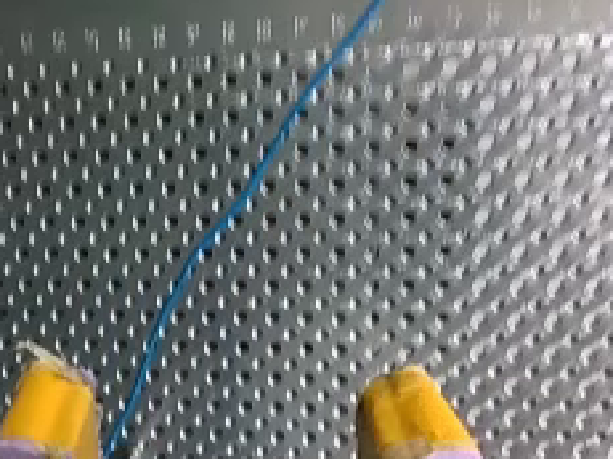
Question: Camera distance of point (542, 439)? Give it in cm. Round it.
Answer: It's 49 centimeters away.

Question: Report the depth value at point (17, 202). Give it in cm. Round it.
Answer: It's about 48 centimeters away.

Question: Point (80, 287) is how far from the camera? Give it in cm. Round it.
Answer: 49 centimeters.

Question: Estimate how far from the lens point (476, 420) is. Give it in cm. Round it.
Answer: About 49 centimeters.

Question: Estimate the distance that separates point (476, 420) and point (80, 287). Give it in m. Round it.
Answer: I'd say 0.26 meters.

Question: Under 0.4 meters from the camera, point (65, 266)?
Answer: No.

